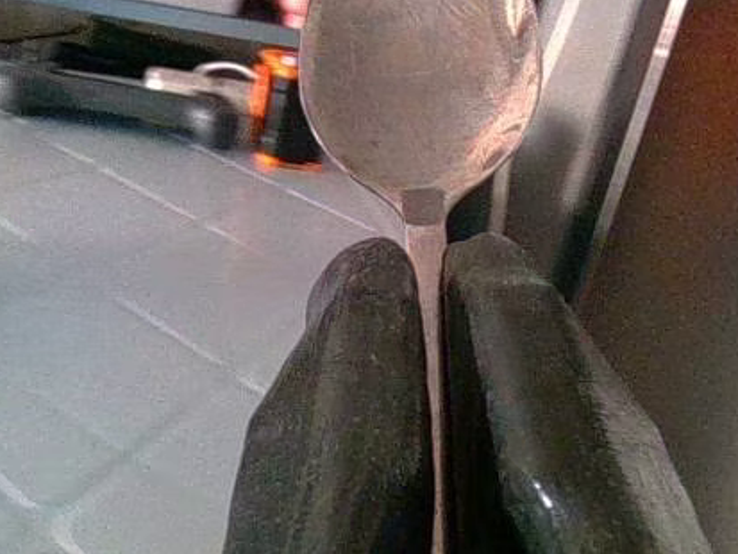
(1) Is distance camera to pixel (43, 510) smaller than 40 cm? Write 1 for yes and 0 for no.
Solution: 1
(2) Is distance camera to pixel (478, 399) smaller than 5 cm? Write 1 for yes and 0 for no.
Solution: 0
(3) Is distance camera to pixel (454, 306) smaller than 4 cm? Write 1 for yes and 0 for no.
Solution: 0
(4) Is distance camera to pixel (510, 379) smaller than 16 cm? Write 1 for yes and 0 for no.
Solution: 1
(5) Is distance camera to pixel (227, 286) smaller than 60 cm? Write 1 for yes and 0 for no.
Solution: 1
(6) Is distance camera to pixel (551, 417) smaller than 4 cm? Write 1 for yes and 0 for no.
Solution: 0
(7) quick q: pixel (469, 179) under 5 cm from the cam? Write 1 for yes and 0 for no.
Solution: 0
